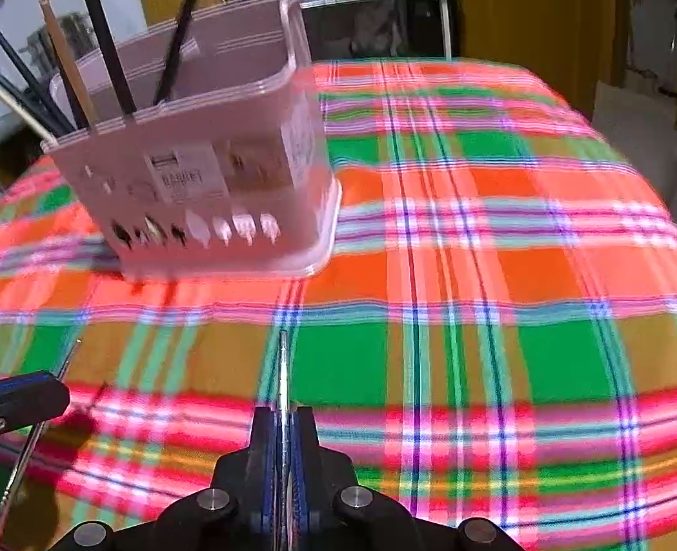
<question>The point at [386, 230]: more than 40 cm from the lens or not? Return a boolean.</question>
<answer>False</answer>
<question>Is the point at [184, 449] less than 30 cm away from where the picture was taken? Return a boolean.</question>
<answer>True</answer>
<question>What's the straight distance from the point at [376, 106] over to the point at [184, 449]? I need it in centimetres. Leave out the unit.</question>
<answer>32.3</answer>
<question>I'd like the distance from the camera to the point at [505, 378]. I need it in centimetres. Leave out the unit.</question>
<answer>16.2</answer>
